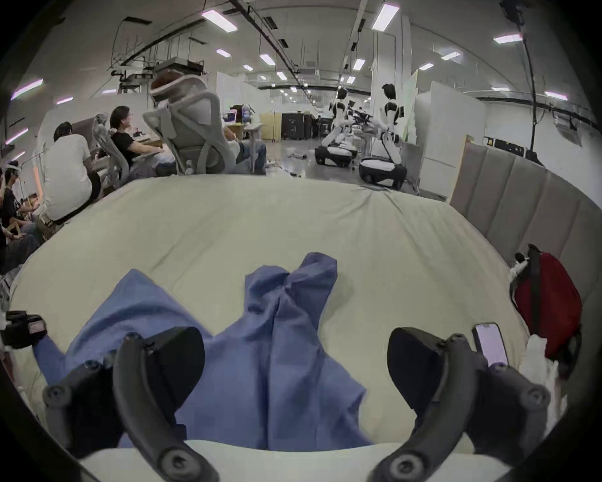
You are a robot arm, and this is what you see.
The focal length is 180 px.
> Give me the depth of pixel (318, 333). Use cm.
23.2cm
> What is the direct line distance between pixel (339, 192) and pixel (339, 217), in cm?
20.9cm
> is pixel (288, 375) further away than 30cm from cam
no
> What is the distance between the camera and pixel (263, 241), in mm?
398mm
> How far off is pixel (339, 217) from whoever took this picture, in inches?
20.2in
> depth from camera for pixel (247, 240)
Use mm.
400mm
